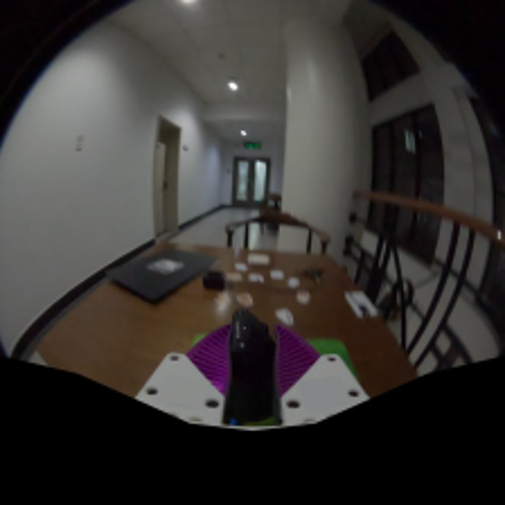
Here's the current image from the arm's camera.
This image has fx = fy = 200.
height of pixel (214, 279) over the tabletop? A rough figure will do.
29 mm
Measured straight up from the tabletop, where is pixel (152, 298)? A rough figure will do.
15 mm
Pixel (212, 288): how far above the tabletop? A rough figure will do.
0 mm
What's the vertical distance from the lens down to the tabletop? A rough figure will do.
241 mm
